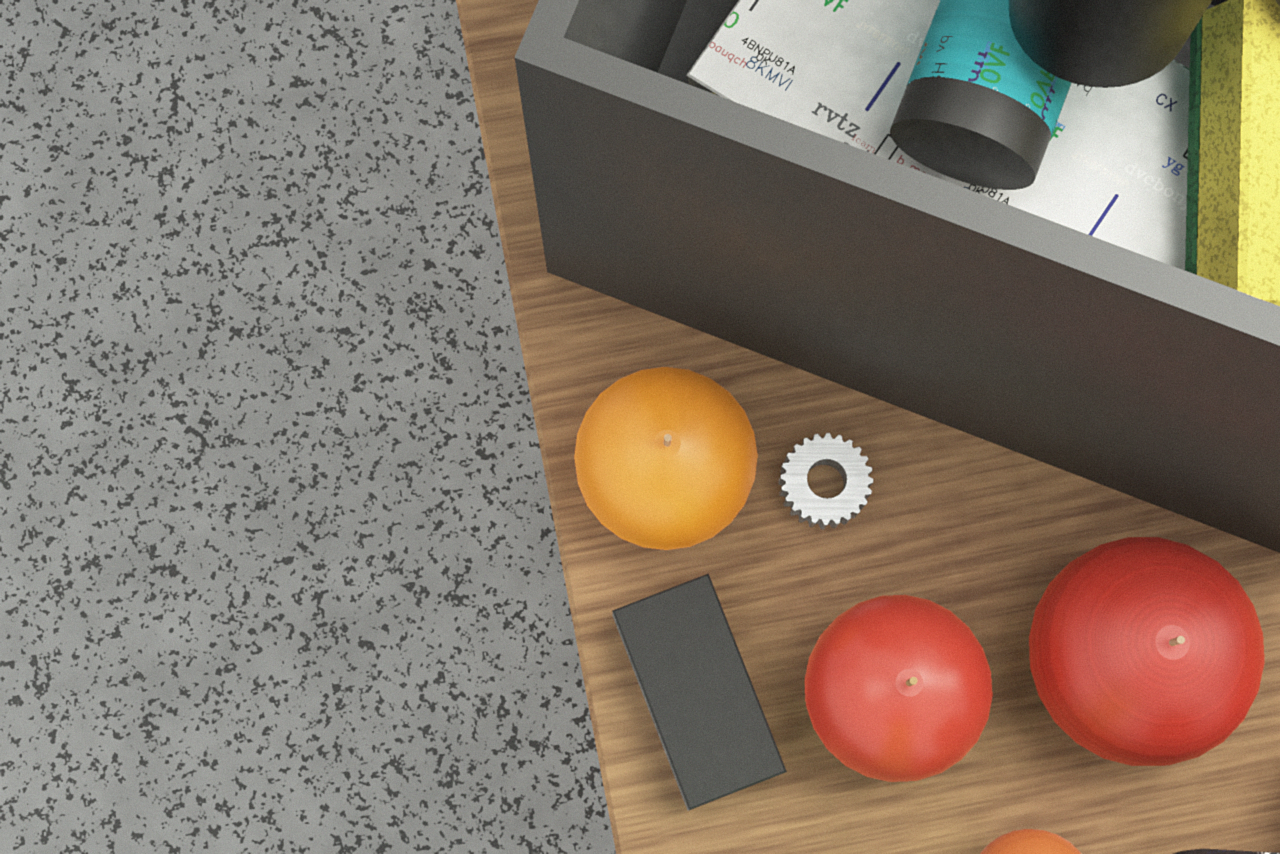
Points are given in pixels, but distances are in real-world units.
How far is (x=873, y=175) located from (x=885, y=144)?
15.9 cm

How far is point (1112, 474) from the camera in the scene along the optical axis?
727 millimetres

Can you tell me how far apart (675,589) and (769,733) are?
60mm

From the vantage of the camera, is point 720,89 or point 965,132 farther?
point 720,89

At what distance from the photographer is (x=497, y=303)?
5.492 feet

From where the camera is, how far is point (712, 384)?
0.709 metres

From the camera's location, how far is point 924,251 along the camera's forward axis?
569 mm

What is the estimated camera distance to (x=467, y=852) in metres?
1.592

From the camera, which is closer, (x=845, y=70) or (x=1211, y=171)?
(x=1211, y=171)

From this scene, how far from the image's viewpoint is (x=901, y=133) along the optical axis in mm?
664

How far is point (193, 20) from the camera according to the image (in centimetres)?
171.8

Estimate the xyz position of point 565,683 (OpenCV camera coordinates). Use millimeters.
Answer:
(-59, 203, 1617)

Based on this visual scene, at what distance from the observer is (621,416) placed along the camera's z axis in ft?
2.283

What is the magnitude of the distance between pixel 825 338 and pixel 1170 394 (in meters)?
0.132

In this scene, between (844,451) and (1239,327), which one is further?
(844,451)

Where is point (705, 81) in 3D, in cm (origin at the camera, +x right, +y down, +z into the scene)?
(2.3, -11.9, 70.7)

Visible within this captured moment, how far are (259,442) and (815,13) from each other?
1026 mm
